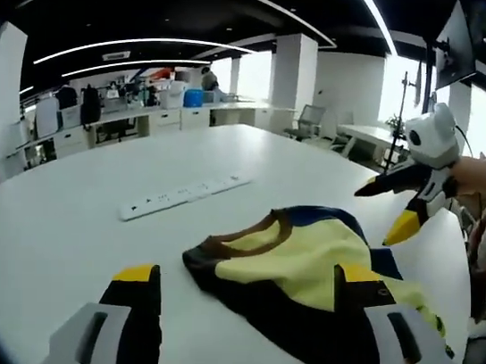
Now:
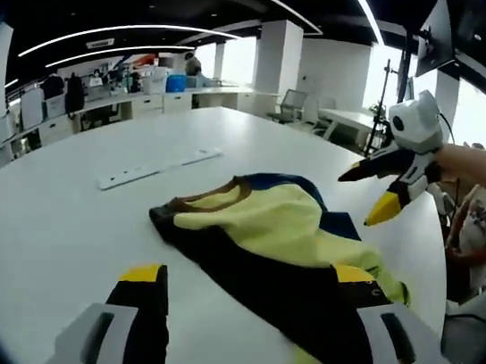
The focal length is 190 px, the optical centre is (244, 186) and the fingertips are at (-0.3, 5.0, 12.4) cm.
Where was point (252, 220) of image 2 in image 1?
[307, 272]
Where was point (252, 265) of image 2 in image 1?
[306, 318]
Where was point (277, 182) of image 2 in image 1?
[319, 217]
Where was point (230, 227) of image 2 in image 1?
[283, 281]
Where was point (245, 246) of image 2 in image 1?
[298, 299]
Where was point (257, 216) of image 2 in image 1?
[312, 265]
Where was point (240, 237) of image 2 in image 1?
[294, 290]
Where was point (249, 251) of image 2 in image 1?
[302, 304]
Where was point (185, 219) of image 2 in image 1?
[229, 270]
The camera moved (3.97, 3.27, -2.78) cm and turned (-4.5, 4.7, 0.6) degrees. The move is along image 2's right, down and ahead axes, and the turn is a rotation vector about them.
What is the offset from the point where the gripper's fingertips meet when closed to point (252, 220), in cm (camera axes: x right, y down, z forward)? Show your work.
Same point in image 1: (307, 272)
Lens distortion: too large to triangulate
Estimated depth ≈ 20.5 cm
Right of the camera = (x - centre x) * depth / focal length = (252 - 244) * 20.5 / 190 = 0.9 cm
Down from the camera = (y - centre y) * depth / focal length = (220 - 186) * 20.5 / 190 = 3.7 cm
From the fingertips = (right, down, depth) - fingertips = (0.9, 3.7, 20.5) - (-0.3, 5.0, 12.4) = (1.2, -1.3, 8.1) cm
If I closed now, would that point be between the fingertips? no
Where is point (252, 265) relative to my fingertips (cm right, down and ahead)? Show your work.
Same point in image 1: (306, 318)
Lens distortion: too large to triangulate
Estimated depth ≈ 18.5 cm
Right of the camera ≈ 0.8 cm
Down from the camera ≈ 8.2 cm
From the fingertips = (right, down, depth) - fingertips = (0.8, 8.2, 18.5) - (-0.3, 5.0, 12.4) = (1.1, 3.2, 6.1) cm
If I closed now, would that point be between the fingertips? no
